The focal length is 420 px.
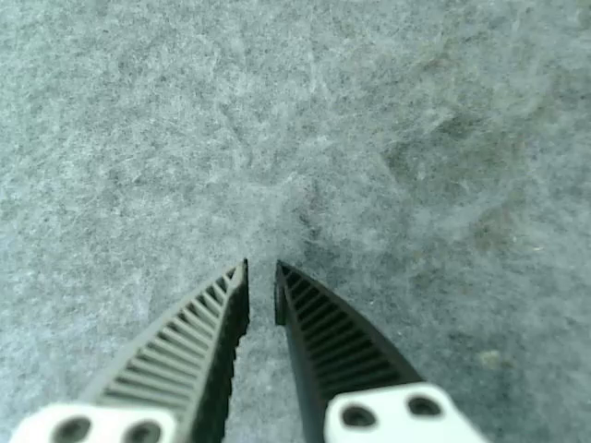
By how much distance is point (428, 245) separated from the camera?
0.140 meters

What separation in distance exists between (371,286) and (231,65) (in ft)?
0.301

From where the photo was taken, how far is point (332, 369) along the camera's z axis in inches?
3.68

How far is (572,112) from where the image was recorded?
5.69 inches

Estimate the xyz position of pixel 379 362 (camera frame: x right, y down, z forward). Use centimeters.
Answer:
(2.0, 3.2, 9.4)

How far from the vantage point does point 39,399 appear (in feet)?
0.452

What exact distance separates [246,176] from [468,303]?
85mm

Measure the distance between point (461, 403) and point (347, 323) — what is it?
0.186 feet

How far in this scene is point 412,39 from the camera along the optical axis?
150 mm

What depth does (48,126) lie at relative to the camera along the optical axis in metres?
0.148

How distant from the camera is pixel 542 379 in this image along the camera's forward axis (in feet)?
0.441

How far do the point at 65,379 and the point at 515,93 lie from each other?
180 millimetres

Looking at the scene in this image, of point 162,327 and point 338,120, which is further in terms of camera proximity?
point 338,120

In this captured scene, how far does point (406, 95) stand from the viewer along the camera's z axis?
147mm

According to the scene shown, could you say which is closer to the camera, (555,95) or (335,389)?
(335,389)

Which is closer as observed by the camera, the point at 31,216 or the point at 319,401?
the point at 319,401

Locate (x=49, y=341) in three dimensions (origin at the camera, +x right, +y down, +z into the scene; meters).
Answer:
(-0.080, 0.040, 0.140)

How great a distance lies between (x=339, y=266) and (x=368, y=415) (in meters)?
0.065

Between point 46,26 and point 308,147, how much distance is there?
0.346 feet

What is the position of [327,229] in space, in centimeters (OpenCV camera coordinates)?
(1.3, 0.3, 14.1)

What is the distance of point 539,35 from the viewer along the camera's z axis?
14.9 centimetres
